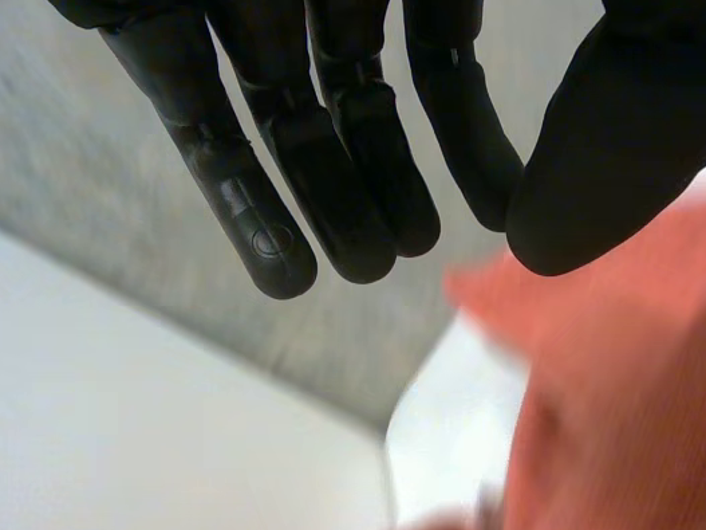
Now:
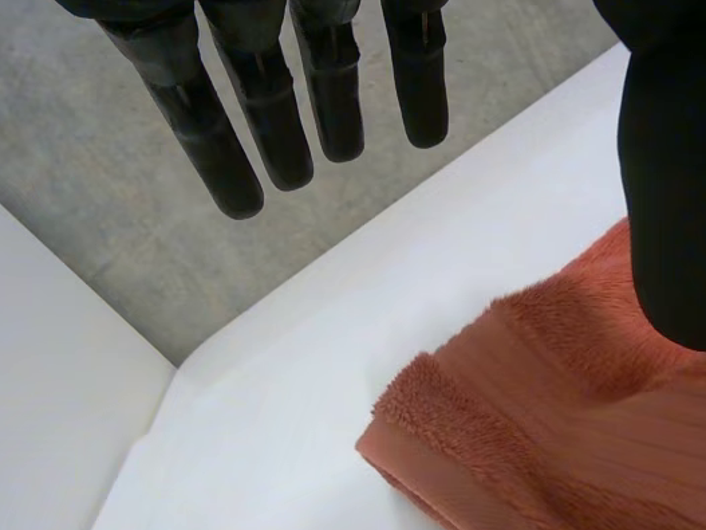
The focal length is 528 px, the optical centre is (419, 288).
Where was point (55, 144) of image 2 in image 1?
[201, 249]
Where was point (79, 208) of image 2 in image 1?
[241, 306]
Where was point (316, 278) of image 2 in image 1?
hidden
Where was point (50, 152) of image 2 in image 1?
[198, 259]
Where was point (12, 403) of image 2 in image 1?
[274, 522]
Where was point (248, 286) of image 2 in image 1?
[425, 326]
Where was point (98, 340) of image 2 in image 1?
[307, 431]
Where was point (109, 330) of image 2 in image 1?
[311, 419]
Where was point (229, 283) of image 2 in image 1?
[406, 330]
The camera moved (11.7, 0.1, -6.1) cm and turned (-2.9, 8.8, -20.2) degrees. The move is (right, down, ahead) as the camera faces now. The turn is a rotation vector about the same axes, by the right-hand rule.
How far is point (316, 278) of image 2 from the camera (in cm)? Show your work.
Match in image 1: hidden, so can't triangulate
Depth ≈ 56.7 cm
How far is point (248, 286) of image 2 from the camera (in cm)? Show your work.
Match in image 1: (425, 326)
Lens distortion: small
With the camera's turn undone = (425, 326) rotated by (2.9, -8.8, 20.2) degrees = (336, 285)
Shift in x = 336 − 248 = 88 px
Pixels from centre = 336 − 419 = -83 px
Depth = (focal length × move right − pixels from centre × move ahead) / shift = (528 × 11.7 − (-83) × (-6.1)) / 88 = (6177.6 − 506.3) / 88 = 5671.3 / 88 = 64.4 cm
